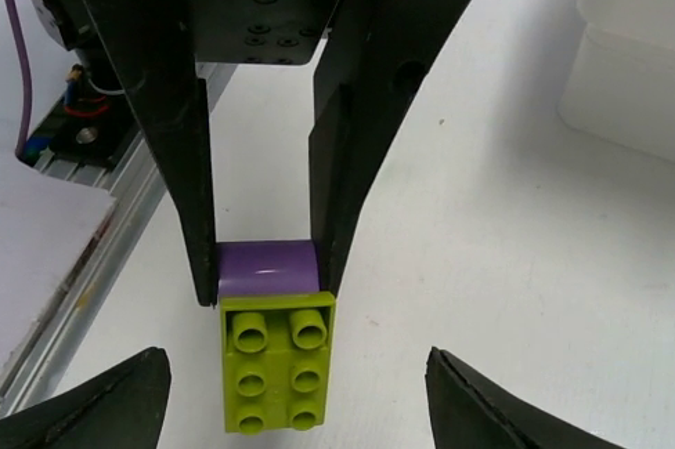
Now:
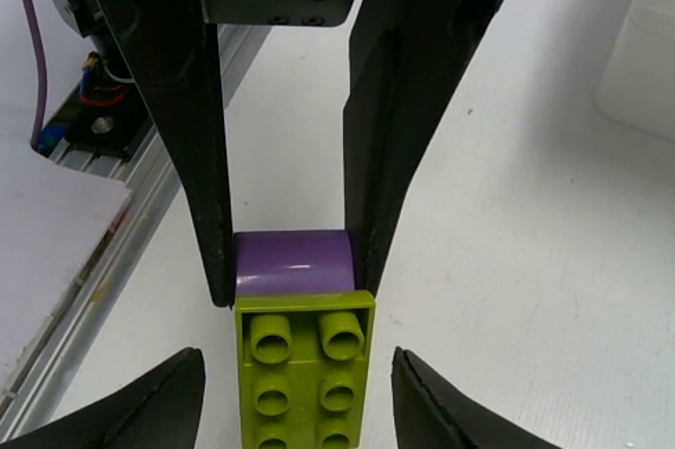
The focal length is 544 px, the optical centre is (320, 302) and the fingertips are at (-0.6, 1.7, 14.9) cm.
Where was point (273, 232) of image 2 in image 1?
[250, 242]
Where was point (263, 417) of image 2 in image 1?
[243, 398]
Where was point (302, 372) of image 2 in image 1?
[276, 360]
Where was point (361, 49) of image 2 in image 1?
[323, 90]
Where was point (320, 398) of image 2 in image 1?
[291, 381]
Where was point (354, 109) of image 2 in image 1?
[317, 142]
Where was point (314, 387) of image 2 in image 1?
[286, 372]
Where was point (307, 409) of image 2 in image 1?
[280, 391]
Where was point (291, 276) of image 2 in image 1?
[266, 280]
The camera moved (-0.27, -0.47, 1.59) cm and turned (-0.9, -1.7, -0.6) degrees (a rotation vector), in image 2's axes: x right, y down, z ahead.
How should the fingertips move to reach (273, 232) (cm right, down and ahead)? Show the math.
In image 1: (250, 242)
Lens distortion: small
Corrected for the turn = (250, 242) rotated by (0.9, 1.7, 0.6) degrees = (267, 233)
Parallax in x = 267 - 273 = -6 px, too small to triangulate
Depth by eye ≈ 14.8 cm
Right of the camera = (x - centre x) × depth / focal length = (273 - 320) × 14.8 / 544 = -1.3 cm
Down from the camera = (y - centre y) × depth / focal length = (232 - 302) × 14.8 / 544 = -1.9 cm
From the fingertips = (right, down, depth) - fingertips = (-1.3, -1.9, 14.8) - (-0.6, 1.7, 14.9) = (-0.7, -3.6, -0.1) cm
Between the fingers? no
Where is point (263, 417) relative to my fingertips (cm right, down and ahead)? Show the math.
In image 1: (243, 398)
Lens distortion: small
Corrected for the turn = (243, 398) rotated by (0.9, 1.7, 0.6) degrees = (259, 388)
Parallax in y = 388 - 417 = -29 px
Pixels from centre = 388 - 302 = 86 px
Depth = (focal length × move down - pixels from centre × move ahead) / parallax = (544 × (-0.47) - 86 × 1.59) / (-29) = (-255.68 - 136.74) / (-29) = -392.42 / (-29) = 13.5 cm
Right of the camera = (x - centre x) × depth / focal length = (263 - 320) × 13.5 / 544 = -1.4 cm
Down from the camera = (y - centre y) × depth / focal length = (417 - 302) × 13.5 / 544 = 2.9 cm
From the fingertips = (right, down, depth) - fingertips = (-1.4, 2.9, 13.5) - (-0.6, 1.7, 14.9) = (-0.8, 1.2, -1.4) cm
Between the fingers? yes
